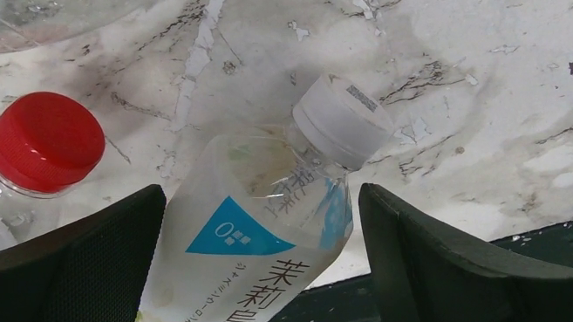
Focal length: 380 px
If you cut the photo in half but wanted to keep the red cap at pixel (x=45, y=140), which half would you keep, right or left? left
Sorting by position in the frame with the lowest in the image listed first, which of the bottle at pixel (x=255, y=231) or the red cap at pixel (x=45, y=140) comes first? the bottle
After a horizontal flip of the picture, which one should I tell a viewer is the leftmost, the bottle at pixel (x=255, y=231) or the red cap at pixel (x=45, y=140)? the bottle
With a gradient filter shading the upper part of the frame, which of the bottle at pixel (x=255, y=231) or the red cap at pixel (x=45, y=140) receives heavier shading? the red cap
